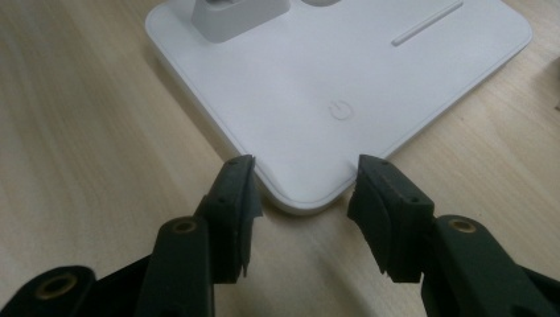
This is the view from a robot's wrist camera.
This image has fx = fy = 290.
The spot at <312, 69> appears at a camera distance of 13 cm.
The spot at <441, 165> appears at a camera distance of 13 cm.
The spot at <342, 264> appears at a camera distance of 11 cm.
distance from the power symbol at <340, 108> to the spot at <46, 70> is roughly 14 cm
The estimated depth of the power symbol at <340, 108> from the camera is 11 cm.
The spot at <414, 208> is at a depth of 7 cm.
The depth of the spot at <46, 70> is 14 cm.
